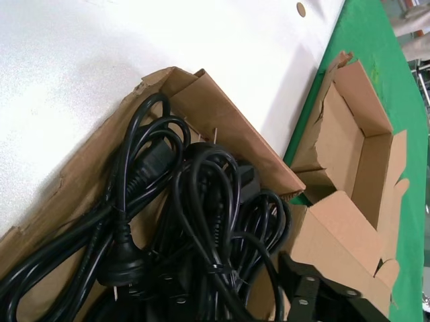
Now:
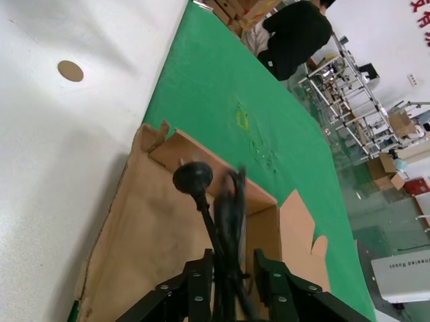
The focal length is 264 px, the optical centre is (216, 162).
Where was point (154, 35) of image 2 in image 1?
out of view
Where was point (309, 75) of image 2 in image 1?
[419, 68]
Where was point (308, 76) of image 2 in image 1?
[419, 68]
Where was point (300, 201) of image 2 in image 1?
[405, 141]
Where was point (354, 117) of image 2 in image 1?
out of view
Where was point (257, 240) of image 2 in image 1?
[371, 151]
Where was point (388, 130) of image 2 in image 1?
out of view
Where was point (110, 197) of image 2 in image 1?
[309, 87]
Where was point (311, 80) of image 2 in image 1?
[419, 74]
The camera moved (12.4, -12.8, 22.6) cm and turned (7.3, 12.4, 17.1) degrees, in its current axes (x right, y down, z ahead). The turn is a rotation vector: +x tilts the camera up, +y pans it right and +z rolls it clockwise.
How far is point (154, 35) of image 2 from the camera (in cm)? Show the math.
Same point in image 1: out of view, so can't triangulate
Depth ≈ 42.5 cm
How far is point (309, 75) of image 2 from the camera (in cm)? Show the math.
Same point in image 1: (419, 68)
Lens distortion: small
Corrected for the turn = (419, 68) rotated by (-7.3, -12.4, -17.1) degrees = (309, 74)
Disparity in y = 74 - 75 = -1 px, too small to triangulate
Depth ≈ 440.9 cm
